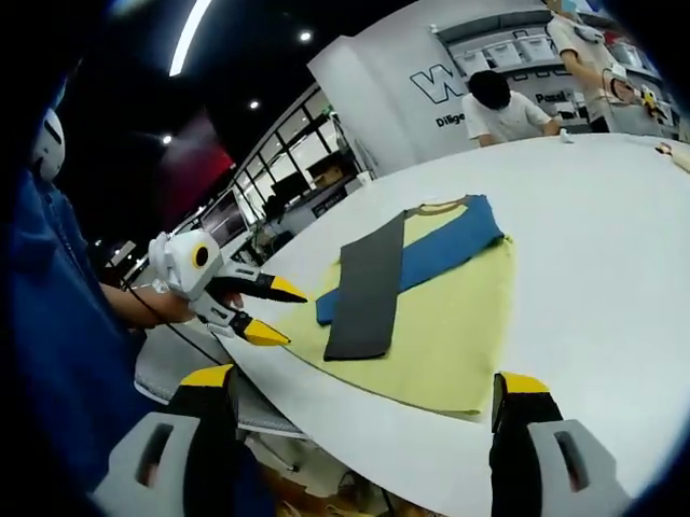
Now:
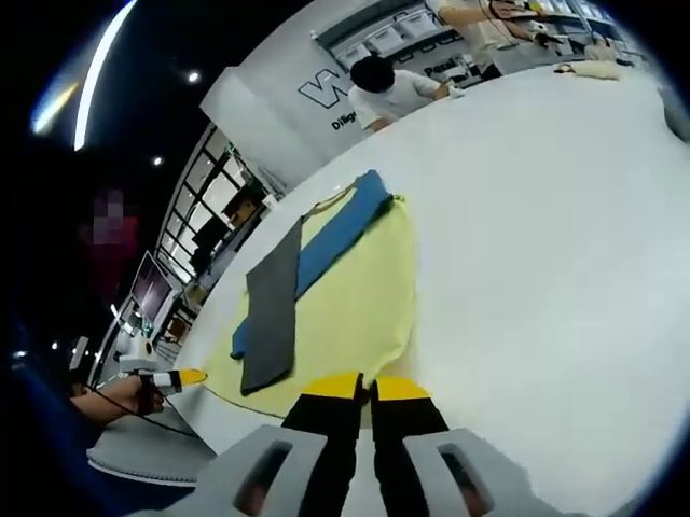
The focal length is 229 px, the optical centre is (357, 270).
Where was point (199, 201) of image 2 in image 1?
[286, 152]
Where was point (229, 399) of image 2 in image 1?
[305, 359]
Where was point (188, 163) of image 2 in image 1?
[284, 114]
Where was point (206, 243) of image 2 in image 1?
[283, 194]
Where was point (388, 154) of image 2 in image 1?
[495, 177]
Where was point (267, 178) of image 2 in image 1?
[361, 152]
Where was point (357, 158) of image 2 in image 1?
[461, 169]
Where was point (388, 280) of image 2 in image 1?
[488, 308]
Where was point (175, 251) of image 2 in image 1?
[248, 191]
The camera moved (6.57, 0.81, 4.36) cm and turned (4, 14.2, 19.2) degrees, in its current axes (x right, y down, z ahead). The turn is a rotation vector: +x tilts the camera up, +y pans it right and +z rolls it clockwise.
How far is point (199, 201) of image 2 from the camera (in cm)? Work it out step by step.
Same point in image 1: (286, 152)
Lens distortion: too large to triangulate
Estimated depth ≈ 370.6 cm
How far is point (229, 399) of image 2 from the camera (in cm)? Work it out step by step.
Same point in image 1: (305, 359)
Lens distortion: too large to triangulate
Estimated depth ≈ 23.3 cm
